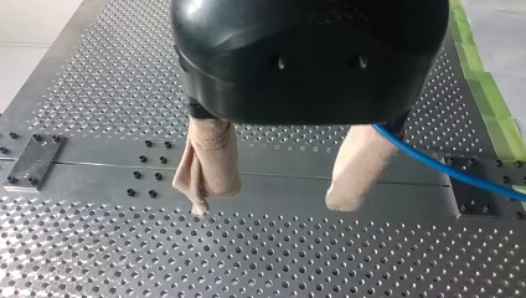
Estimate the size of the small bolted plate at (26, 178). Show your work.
True span ~ 9.8 cm
Opposite edges: (19, 190), (51, 135)
Span in pixels = sqrt((51 - 19)**2 + (190 - 135)**2) = 64 px
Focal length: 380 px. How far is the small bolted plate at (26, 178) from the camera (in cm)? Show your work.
Distance from the camera = focal length * true span / span in pixels = 380 * 9.8 / 64 = 58.2 cm
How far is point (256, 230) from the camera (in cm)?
49.0
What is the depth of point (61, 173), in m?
0.544
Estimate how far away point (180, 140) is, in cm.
58.6
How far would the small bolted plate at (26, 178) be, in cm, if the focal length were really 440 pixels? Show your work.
Distance from the camera = focal length * true span / span in pixels = 440 * 9.8 / 64 = 67.4 cm
